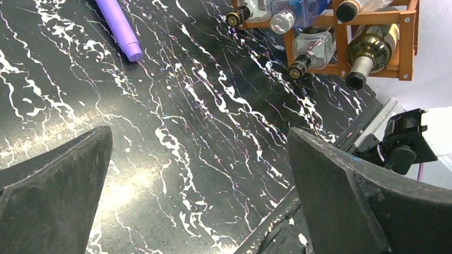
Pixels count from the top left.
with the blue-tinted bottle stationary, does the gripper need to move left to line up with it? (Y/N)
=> N
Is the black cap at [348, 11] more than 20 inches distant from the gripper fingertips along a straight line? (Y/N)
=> N
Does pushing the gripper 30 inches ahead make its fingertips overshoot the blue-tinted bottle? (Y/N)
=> Y
